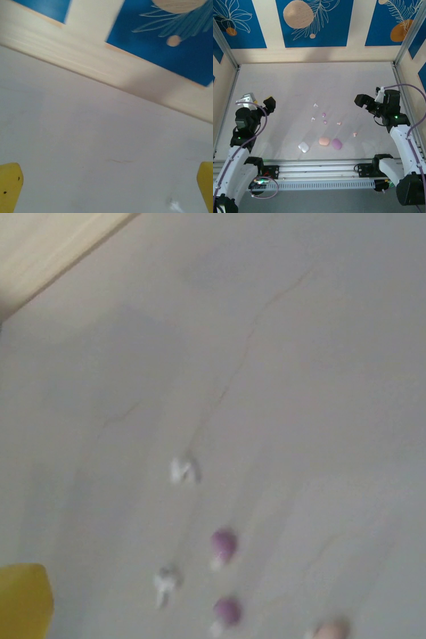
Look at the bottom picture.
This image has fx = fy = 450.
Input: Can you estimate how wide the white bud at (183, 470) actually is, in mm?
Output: 27
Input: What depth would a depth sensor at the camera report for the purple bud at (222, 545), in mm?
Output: 357
